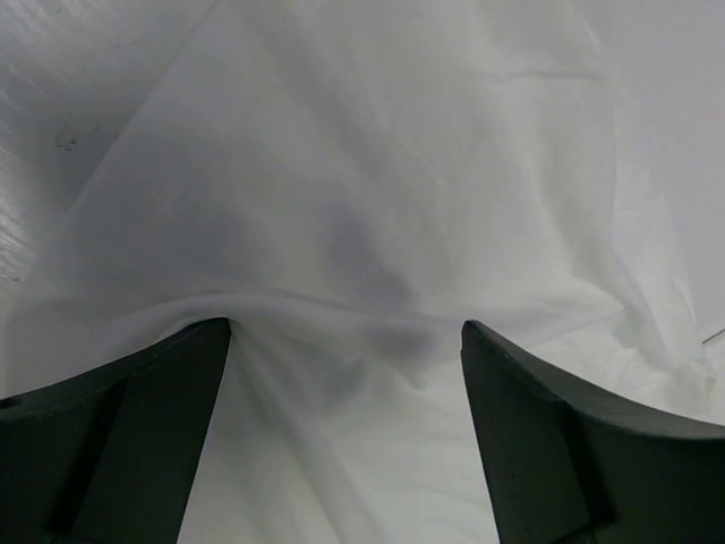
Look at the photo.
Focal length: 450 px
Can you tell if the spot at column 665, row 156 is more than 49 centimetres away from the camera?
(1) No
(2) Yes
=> (1)
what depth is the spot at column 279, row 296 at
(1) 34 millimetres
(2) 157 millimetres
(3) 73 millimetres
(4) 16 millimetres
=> (2)
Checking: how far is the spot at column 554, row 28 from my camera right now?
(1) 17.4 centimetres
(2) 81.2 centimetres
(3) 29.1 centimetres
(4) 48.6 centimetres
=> (1)
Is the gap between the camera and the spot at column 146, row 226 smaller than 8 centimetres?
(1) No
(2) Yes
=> (1)
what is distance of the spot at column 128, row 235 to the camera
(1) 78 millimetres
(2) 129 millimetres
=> (2)
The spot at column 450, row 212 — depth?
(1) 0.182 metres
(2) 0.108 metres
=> (1)
